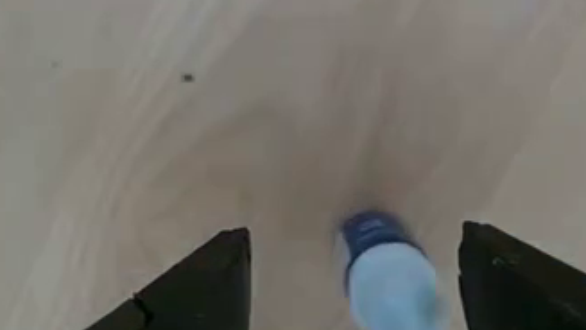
Operator: Estimate how far point [305, 305] lies from the bottle seen at [391, 280] in the physical scene. [cm] A rough figure will do.
Robot: 3
Operator: distance from camera to the bottle seen at [391, 280]? [cm] A rough figure will do.
Robot: 12
Operator: I'd like the distance from the camera to point [67, 266]. [cm] A rough figure will do.
Robot: 14
Operator: Report the point-to-point distance between point [180, 49] and point [67, 266]. [cm] A rough figure will do.
Robot: 6
Operator: Can you estimate how far point [552, 63] is from point [51, 223]? [cm] A rough figure will do.
Robot: 13
